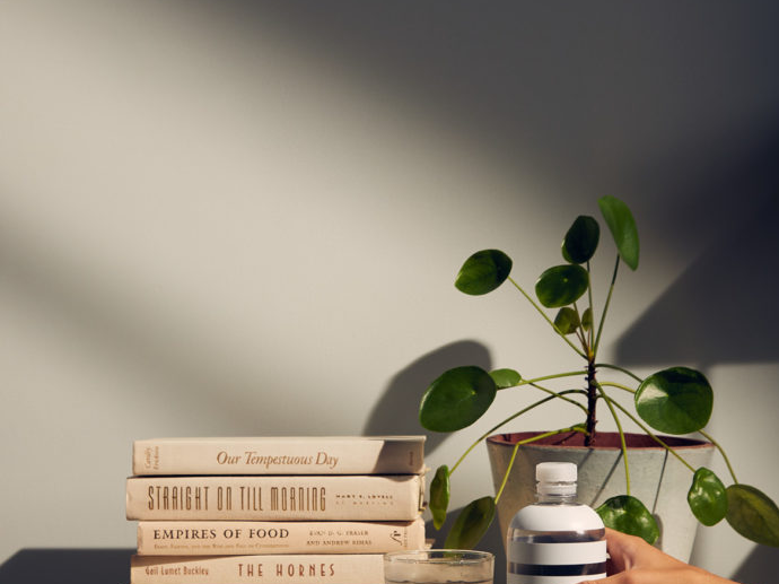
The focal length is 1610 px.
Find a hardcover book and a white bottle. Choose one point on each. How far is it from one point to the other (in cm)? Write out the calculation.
Hardcover book: at (277, 497), depth ~ 128.0 cm
White bottle: at (548, 567), depth ~ 114.3 cm
Offset in the image plane ~ 21.1 cm
Depth offset = 128.0 - 114.3 = 13.7 cm
Total distance = sqrt(offset in the image plane**2 + depth offset**2) = sqrt(21.1**2 + 13.7**2) = 25.2 cm
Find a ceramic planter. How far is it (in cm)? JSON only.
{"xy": [609, 477], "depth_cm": 130.7}
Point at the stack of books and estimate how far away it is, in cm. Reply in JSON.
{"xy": [268, 538], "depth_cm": 127.7}
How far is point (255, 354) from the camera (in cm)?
149.8
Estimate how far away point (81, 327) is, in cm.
150.0
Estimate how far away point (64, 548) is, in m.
1.495
